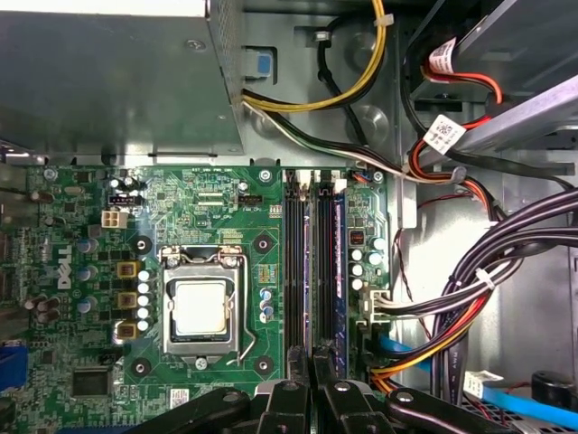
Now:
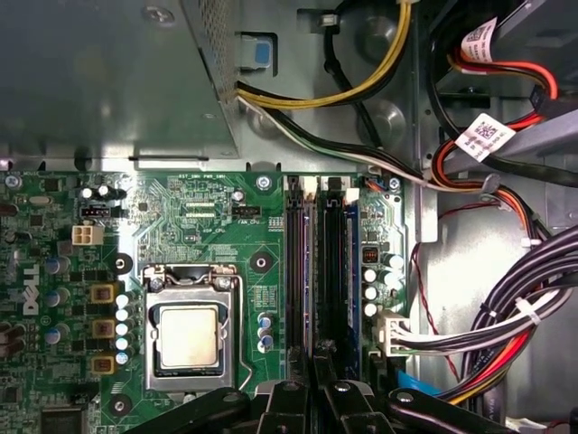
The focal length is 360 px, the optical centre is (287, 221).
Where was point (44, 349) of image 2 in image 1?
[76, 318]
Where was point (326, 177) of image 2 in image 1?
[319, 171]
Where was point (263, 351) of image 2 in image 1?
[264, 321]
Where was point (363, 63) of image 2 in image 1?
[351, 73]
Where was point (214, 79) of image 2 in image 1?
[228, 87]
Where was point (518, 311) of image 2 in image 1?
[478, 279]
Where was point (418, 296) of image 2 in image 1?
[400, 275]
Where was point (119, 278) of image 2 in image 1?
[140, 257]
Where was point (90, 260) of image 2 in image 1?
[115, 242]
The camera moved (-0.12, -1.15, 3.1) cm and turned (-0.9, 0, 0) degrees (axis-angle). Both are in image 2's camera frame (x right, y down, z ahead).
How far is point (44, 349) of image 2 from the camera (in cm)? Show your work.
Match in image 1: (76, 318)
Lens distortion: small
With the camera's turn undone = (76, 318) rotated by (0.9, 0, 0) degrees = (77, 312)
Parallax in y = 312 − 349 = -37 px
Pixels from centre = 312 − 221 = 91 px
Depth = (focal length × move down − pixels from centre × move ahead) / parallax = (360 × (-1.15) − 91 × 3.1) / (-37) = (-414 − 282.1) / (-37) = -696.1 / (-37) = 18.8 cm
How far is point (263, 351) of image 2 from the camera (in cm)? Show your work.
Match in image 1: (264, 321)
Lens distortion: small
With the camera's turn undone = (264, 321) rotated by (0.9, 0, 0) degrees = (264, 315)
Parallax in y = 315 − 351 = -36 px
Pixels from centre = 315 − 221 = 94 px
Depth = (focal length × move down − pixels from centre × move ahead) / parallax = (360 × (-1.15) − 94 × 3.1) / (-36) = (-414 − 291.4) / (-36) = -705.4 / (-36) = 19.6 cm
